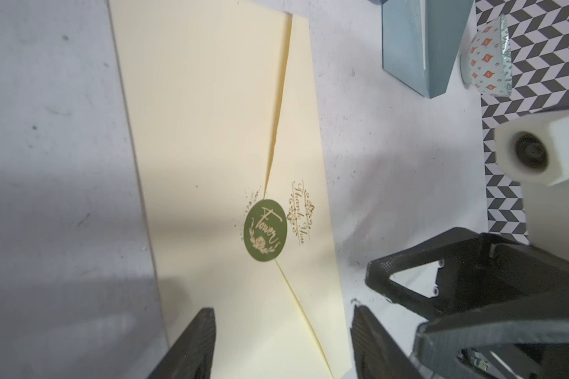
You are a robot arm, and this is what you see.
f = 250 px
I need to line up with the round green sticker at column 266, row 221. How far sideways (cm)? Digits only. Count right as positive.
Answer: -0.3
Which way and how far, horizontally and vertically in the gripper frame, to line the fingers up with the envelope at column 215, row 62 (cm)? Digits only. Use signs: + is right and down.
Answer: (-2.7, -7.6)
